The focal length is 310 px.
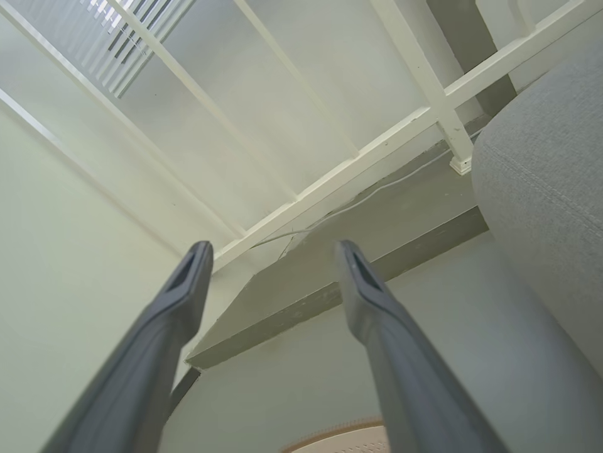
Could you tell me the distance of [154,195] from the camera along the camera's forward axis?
90.6 centimetres

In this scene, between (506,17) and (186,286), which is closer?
(186,286)

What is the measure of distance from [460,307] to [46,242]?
1007 mm

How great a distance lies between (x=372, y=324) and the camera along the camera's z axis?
8.1 centimetres

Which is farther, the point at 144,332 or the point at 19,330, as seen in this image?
the point at 19,330

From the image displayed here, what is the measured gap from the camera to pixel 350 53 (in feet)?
2.783

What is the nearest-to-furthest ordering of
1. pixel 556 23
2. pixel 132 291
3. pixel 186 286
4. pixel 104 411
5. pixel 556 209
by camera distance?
pixel 104 411 → pixel 186 286 → pixel 556 209 → pixel 556 23 → pixel 132 291

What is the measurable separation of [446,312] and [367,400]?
226mm

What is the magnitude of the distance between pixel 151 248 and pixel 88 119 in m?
0.417

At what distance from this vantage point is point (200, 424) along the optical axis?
827 mm

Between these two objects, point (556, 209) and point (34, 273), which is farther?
point (34, 273)

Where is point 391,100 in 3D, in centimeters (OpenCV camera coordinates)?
(25.9, -36.5, 91.8)

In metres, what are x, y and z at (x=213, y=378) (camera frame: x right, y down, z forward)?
(-0.277, 0.481, 0.939)

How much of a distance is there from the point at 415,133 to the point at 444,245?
0.850 feet

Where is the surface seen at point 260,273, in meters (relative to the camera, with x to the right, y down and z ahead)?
(-0.143, 0.167, 1.079)

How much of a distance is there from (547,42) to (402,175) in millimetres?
410

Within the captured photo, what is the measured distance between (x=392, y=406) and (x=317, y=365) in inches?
28.40

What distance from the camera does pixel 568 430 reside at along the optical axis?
40.2cm

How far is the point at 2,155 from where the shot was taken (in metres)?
0.690

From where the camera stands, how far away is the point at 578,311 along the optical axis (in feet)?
0.948

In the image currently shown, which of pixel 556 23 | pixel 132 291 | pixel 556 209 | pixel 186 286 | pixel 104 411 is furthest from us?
pixel 132 291

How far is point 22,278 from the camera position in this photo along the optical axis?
0.715 m

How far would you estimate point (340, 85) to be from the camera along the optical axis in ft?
2.934
